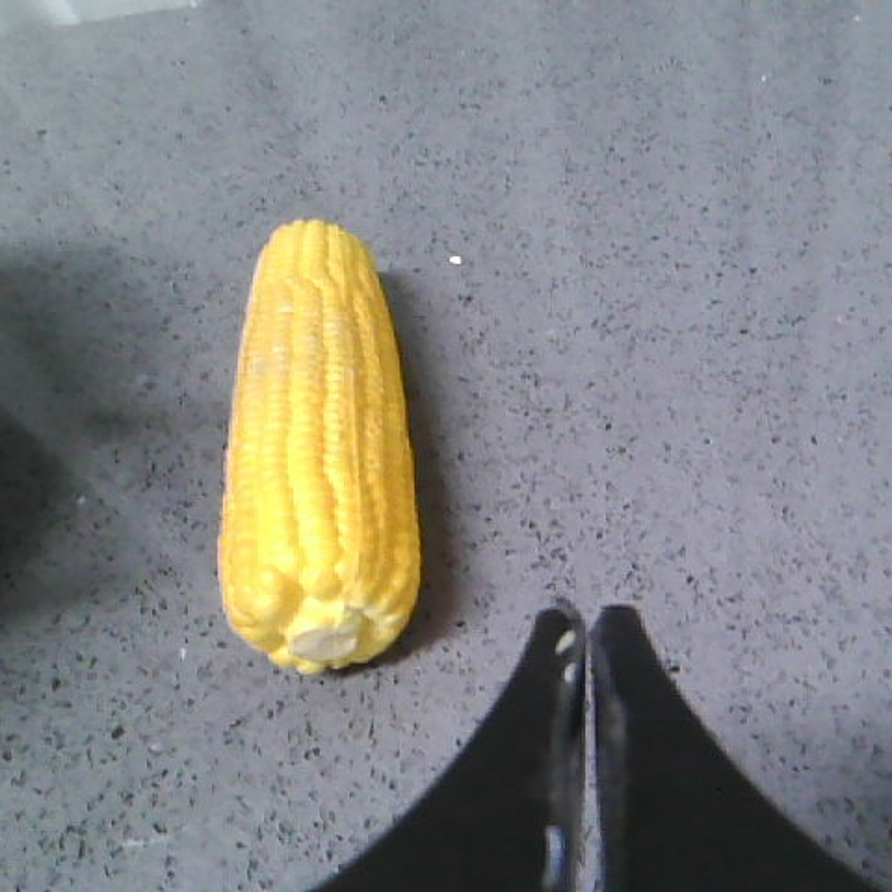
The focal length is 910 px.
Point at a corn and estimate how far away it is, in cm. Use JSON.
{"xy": [318, 547], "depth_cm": 21.9}
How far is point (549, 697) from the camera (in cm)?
9.1
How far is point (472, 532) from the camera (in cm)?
27.4
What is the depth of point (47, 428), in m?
0.321
